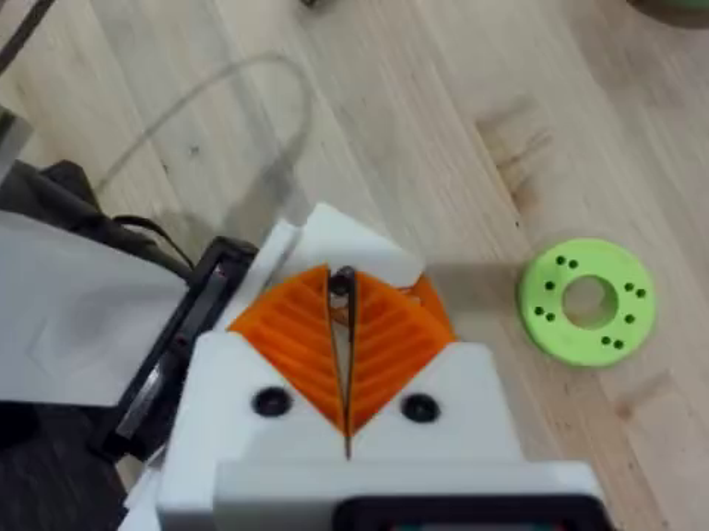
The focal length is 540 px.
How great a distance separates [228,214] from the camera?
409mm

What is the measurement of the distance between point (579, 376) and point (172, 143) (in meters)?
0.350

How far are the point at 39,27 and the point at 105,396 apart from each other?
36.1 cm

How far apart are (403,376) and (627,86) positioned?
1.155 feet

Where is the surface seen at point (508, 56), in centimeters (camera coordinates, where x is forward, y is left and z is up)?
(40.1, -11.4, 15.5)

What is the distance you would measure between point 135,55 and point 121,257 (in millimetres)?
289

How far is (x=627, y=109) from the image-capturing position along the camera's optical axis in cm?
39.7

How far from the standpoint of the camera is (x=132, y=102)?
1.359ft

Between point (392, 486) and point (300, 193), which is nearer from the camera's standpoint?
point (392, 486)

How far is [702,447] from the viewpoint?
392mm

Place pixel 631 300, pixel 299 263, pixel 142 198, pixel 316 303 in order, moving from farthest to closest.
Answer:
pixel 142 198, pixel 631 300, pixel 299 263, pixel 316 303

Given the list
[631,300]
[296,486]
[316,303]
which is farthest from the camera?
[631,300]

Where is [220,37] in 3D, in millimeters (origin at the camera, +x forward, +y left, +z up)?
(411, 103, 176)

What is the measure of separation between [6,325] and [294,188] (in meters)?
0.265

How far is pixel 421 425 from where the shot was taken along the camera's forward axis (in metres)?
0.126

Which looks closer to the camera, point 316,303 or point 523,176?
point 316,303

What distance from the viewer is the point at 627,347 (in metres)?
0.375

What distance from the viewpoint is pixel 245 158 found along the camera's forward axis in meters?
0.409

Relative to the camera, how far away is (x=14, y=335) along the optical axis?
16.4 cm

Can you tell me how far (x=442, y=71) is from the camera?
0.403m

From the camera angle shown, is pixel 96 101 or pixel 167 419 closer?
pixel 167 419

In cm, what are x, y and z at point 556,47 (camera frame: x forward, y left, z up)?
(39.9, -14.8, 16.0)

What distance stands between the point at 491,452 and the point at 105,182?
38.6 cm
